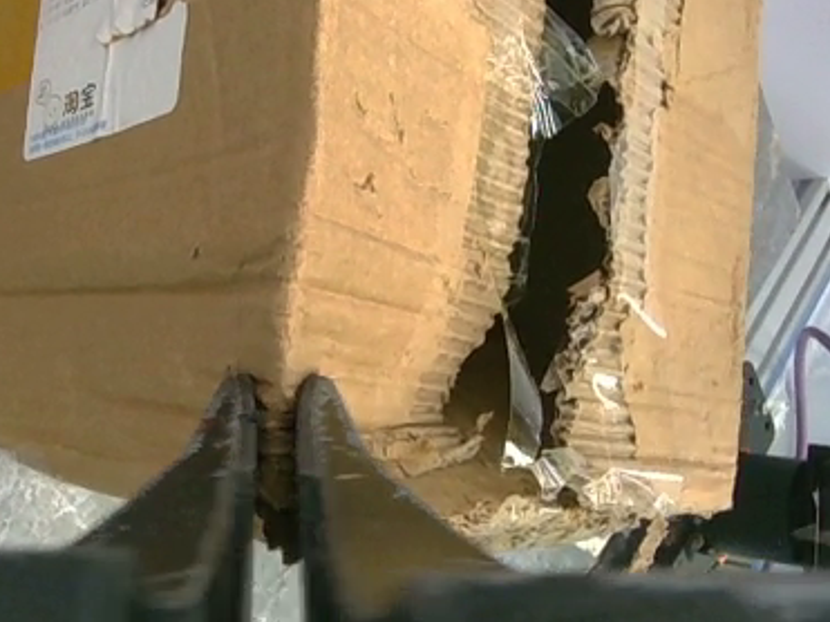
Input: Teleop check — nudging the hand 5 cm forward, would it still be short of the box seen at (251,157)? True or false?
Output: false
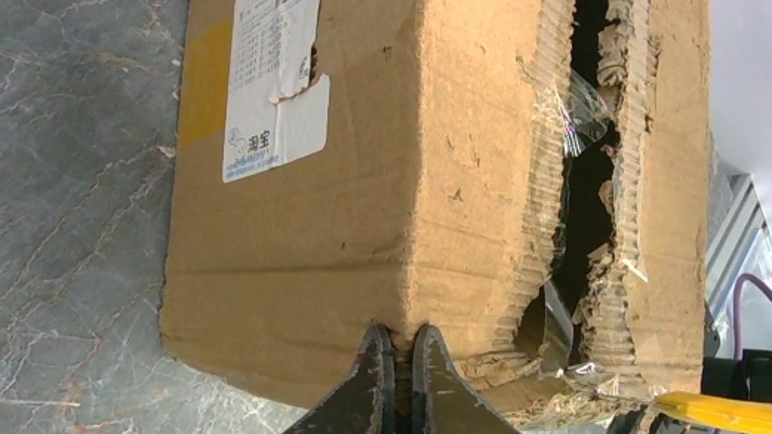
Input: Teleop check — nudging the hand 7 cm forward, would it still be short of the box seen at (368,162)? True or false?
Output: false
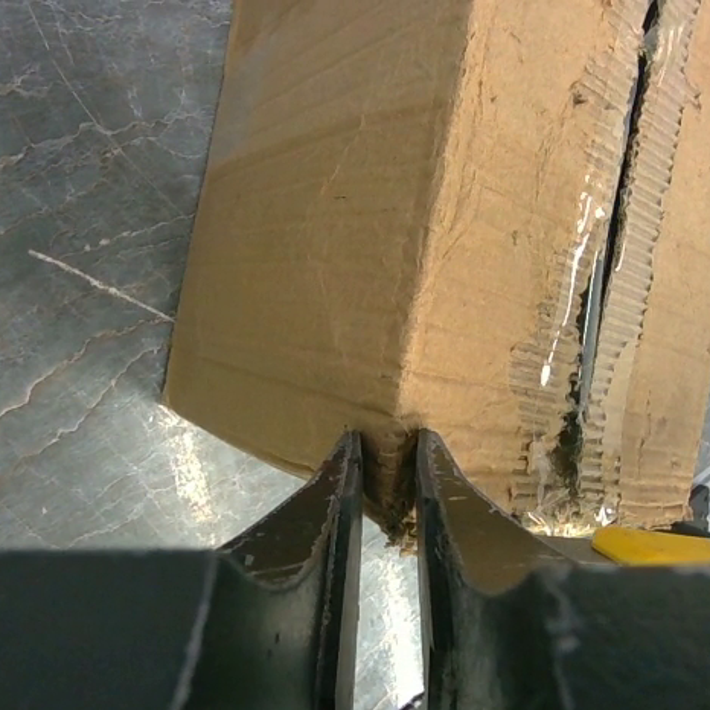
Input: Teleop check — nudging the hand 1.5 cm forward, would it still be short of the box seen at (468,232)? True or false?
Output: true
